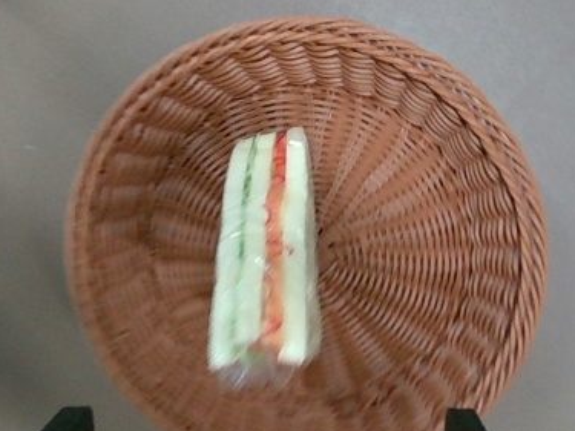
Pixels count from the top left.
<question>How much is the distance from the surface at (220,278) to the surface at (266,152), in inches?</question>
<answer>Around 3.1 in.</answer>
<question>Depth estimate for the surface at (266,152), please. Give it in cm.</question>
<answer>Around 34.8 cm.</answer>
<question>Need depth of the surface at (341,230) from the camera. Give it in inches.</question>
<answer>Around 15.4 in.</answer>
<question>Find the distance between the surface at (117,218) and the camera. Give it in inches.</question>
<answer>Around 15.5 in.</answer>
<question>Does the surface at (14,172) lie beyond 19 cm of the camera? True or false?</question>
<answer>True.</answer>
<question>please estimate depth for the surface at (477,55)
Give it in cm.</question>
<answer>Around 37.5 cm.</answer>
